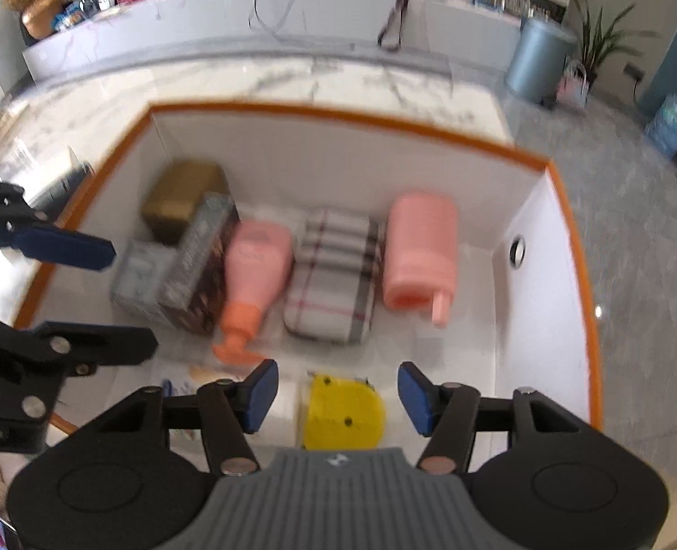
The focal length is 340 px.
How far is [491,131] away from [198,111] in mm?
353

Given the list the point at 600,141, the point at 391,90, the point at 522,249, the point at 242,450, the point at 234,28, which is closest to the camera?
the point at 242,450

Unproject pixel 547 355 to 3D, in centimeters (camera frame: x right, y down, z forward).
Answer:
(11.9, 4.5, 16.3)

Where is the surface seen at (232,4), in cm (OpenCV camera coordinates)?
(-51.0, -131.3, 119.7)

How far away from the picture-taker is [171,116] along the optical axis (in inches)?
8.28

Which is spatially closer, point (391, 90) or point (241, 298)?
point (241, 298)

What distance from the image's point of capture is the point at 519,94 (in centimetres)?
124.2

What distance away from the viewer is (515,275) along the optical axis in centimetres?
23.0

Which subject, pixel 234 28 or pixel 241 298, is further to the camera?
pixel 234 28

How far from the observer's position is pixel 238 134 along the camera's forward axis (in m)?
0.224

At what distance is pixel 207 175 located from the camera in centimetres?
23.6

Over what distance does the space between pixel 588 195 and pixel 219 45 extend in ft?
5.763

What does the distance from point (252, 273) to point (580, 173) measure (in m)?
1.299

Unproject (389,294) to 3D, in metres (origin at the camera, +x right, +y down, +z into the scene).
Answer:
(0.035, 0.013, 0.231)

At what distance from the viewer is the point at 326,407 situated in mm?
177

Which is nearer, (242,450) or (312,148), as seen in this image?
(242,450)

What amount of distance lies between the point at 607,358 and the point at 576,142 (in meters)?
0.969

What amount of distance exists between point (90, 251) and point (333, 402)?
15.3 centimetres

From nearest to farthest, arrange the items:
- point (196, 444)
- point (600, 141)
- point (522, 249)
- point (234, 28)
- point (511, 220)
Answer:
point (196, 444), point (522, 249), point (511, 220), point (600, 141), point (234, 28)

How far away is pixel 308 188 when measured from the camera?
10.36 inches

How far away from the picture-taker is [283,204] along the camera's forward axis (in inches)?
11.21

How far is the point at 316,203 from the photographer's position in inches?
10.88

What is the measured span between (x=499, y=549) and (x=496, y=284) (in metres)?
0.257
